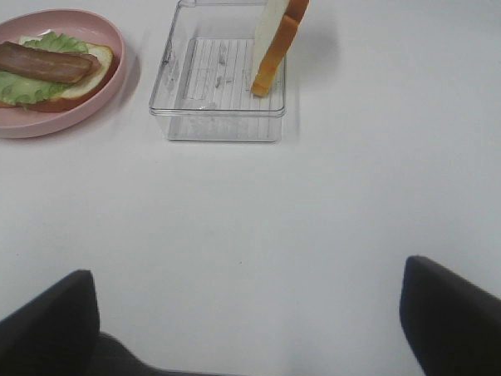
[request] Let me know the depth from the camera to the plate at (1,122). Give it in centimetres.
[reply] Roughly 45.0 cm
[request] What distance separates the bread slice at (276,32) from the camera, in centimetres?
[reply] Roughly 39.0 cm
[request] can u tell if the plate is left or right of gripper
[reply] Left
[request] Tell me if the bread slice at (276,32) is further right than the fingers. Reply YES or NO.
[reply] YES
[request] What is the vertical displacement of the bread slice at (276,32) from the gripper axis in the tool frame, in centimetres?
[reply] Up 6.6 cm
